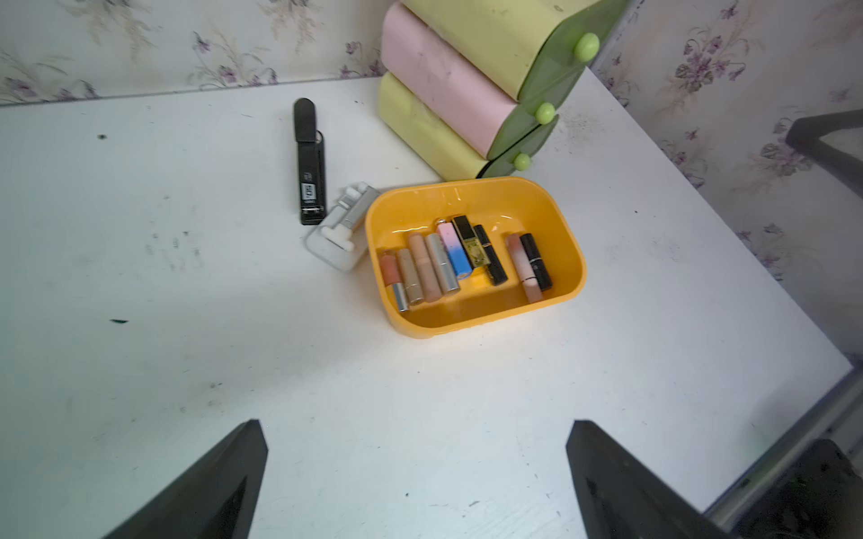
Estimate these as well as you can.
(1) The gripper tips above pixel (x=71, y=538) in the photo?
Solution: yes
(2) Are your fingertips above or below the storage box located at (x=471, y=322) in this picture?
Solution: below
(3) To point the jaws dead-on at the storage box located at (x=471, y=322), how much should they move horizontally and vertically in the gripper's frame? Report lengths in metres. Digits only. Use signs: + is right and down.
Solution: +0.044, +0.089
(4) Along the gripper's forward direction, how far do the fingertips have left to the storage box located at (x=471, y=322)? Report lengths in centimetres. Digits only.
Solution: 17.5
